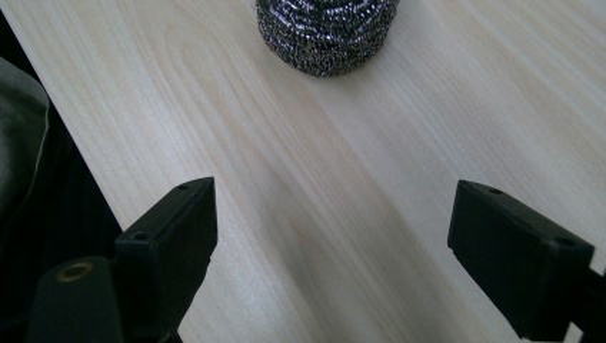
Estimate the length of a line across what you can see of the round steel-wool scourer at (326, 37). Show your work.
Physical span ≈ 4.9 cm
Endpoints: (263, 37), (383, 37)
Apparent span = 383 - 263 = 120 px
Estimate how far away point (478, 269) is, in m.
0.08
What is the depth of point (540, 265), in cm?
6.2
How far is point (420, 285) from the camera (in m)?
0.13
